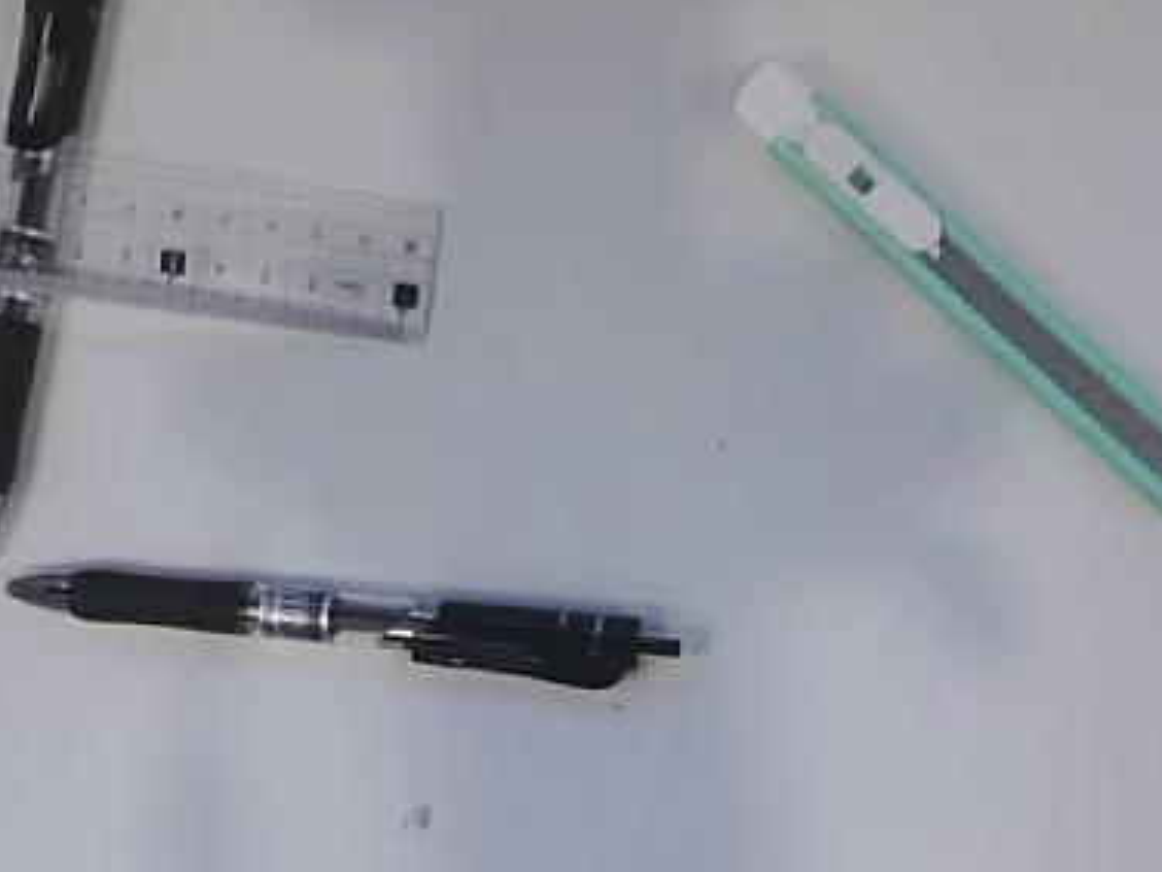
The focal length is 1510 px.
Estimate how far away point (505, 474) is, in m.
0.325
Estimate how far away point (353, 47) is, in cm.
32.8
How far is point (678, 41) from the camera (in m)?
0.320
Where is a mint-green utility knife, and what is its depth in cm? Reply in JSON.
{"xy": [805, 131], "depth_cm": 30.5}
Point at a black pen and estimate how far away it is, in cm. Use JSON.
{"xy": [539, 641], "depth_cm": 31.4}
